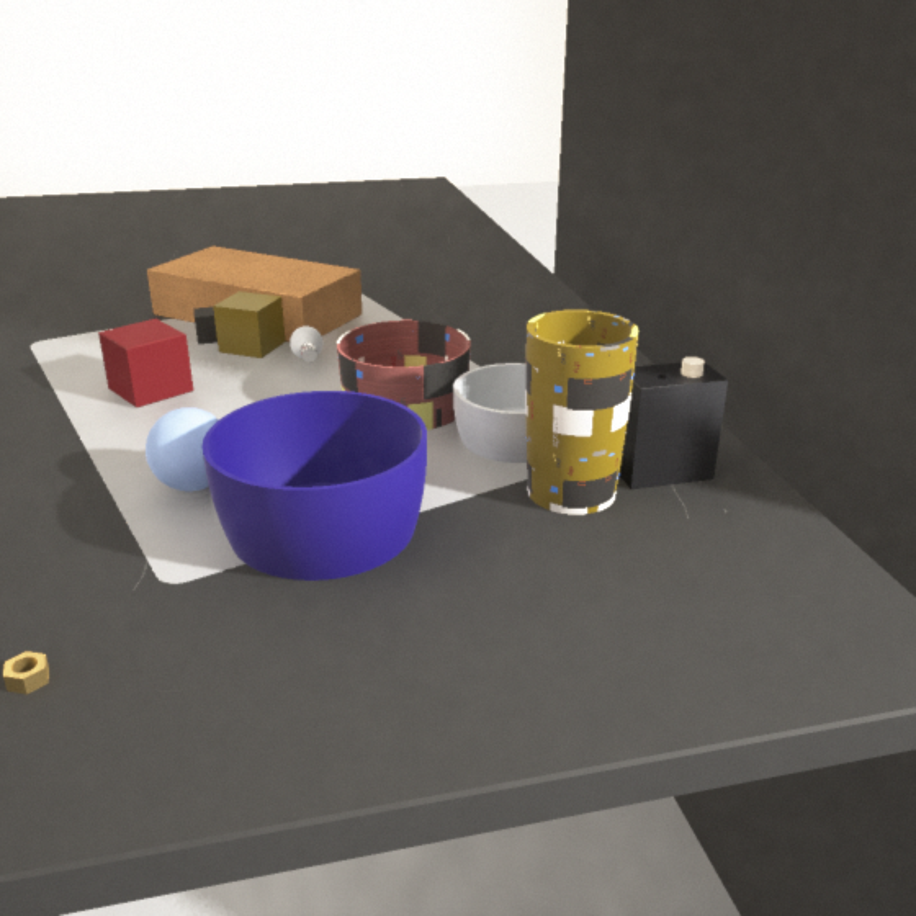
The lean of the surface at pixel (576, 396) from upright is 2°.
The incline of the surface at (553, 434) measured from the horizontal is 87°.
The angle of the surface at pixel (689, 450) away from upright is 0°.
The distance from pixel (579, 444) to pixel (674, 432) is 3.3 inches.
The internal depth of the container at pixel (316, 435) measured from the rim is 2.5 inches.
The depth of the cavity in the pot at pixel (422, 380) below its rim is 2.1 inches.
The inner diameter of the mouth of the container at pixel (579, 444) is 2.4 inches.
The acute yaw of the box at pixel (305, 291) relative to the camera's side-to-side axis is 27°.
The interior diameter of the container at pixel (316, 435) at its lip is 5.1 inches.
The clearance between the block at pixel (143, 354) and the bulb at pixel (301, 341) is 3.8 inches.
